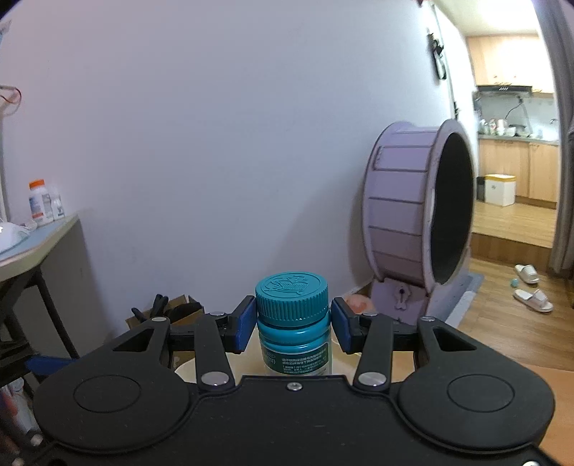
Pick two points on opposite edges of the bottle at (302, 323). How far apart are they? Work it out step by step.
True span ≈ 3.6 cm
Edge pixels: (257, 325), (330, 322)
Apparent span = √((330 − 257)² + (325 − 322)²) = 73 px
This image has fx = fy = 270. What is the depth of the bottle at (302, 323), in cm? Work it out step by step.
Depth = focal length × true span / apparent span = 270 × 3.6 / 73 = 13.3 cm
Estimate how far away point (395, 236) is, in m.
0.94
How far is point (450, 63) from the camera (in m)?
1.77
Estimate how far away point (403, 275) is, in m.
1.03
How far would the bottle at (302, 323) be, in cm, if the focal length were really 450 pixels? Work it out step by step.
Depth = focal length × true span / apparent span = 450 × 3.6 / 73 = 22.2 cm
